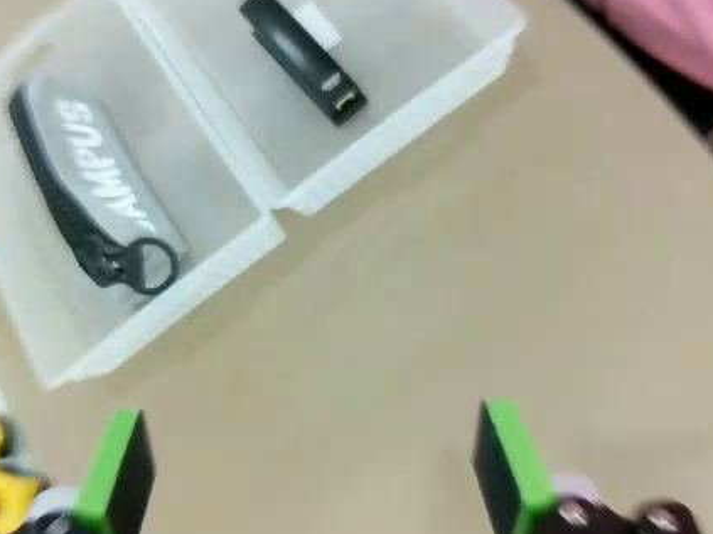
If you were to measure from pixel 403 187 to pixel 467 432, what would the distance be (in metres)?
0.182

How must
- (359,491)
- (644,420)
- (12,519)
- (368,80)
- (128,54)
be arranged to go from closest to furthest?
(644,420) → (359,491) → (368,80) → (128,54) → (12,519)

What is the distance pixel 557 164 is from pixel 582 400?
16.8 cm

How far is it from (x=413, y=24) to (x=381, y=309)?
0.747 ft

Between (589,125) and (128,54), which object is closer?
(589,125)

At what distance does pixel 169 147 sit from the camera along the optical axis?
19.44 inches

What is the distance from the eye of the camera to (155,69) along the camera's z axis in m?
0.508

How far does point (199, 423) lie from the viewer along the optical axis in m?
0.451

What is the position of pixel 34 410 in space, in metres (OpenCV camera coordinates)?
(-0.284, 0.131, 0.484)

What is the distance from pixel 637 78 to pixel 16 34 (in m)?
0.618

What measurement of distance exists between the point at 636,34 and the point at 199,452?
0.517 meters

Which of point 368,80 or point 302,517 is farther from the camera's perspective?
point 368,80

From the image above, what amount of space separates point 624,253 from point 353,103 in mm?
227

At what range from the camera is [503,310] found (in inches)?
16.50

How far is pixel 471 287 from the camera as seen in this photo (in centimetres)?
42.7

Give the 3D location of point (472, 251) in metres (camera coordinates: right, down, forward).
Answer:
(0.083, -0.010, 0.430)

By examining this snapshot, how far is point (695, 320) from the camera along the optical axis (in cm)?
38.8

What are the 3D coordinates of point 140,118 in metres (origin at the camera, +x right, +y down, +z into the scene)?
(-0.189, -0.130, 0.504)

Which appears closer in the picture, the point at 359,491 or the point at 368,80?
the point at 359,491

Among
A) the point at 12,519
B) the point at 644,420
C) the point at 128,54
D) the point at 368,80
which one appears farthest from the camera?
the point at 12,519

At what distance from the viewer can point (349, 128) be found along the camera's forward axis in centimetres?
46.3

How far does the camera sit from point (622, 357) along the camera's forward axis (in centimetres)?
39.6

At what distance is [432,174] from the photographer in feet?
1.463
